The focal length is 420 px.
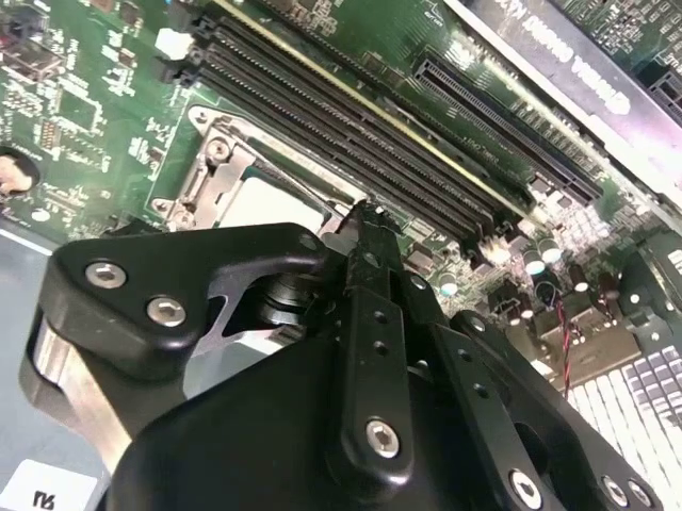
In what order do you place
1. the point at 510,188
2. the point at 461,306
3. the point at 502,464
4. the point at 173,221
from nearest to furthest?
the point at 502,464, the point at 510,188, the point at 173,221, the point at 461,306

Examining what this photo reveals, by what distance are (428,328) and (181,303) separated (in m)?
0.055

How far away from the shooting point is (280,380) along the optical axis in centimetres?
7.3

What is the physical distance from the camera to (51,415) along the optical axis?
0.078 m

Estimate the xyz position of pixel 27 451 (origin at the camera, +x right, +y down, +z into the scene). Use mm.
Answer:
(-129, 82, 174)

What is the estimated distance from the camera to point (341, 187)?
0.185m

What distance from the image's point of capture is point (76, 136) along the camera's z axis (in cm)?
18.4

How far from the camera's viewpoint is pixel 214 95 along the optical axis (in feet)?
0.541

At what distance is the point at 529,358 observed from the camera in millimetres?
213

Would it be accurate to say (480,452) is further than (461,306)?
No

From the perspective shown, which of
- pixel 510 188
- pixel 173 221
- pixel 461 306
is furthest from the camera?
pixel 461 306

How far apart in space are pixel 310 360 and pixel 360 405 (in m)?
0.017

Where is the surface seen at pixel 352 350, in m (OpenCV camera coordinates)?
(0.002, 0.018, 0.078)

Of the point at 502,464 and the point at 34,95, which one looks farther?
the point at 34,95

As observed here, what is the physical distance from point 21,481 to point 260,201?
0.486 feet

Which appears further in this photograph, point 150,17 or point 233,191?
point 233,191

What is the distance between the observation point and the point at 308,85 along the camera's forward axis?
0.505 feet

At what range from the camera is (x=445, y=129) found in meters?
0.163

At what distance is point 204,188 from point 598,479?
16.9 centimetres

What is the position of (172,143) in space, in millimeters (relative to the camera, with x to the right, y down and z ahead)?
(-72, -47, 181)

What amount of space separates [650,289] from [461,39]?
14.2 centimetres

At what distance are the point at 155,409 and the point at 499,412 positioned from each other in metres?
0.060

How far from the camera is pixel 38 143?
7.42 inches
